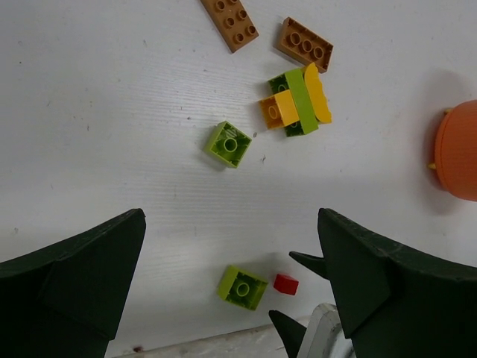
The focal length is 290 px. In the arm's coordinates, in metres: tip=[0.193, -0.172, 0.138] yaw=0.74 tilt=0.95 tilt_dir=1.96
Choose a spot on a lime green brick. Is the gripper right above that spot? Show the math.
Lime green brick: pixel (292, 80)
Where the gripper would land: (172, 198)
Error right in the image ~ 0.108 m
Error up in the image ~ 0.113 m
Image right, in the arm's axes = (cos(yaw), sin(yaw)) = (cos(0.74), sin(0.74)) = (0.738, 0.674)
Image up, in the arm's axes = (-sin(yaw), cos(yaw)) = (-0.674, 0.738)
Move = error right * image right + error up * image up = 0.108 * (0.738, 0.674) + 0.113 * (-0.674, 0.738) = (0.004, 0.156) m
New position = tip + move = (0.193, -0.172) + (0.004, 0.156) = (0.197, -0.016) m
Length of the move = sqrt(0.004**2 + 0.156**2) = 0.156 m
Lined up (within 0.02 m)? 0.156 >= 0.02, so no
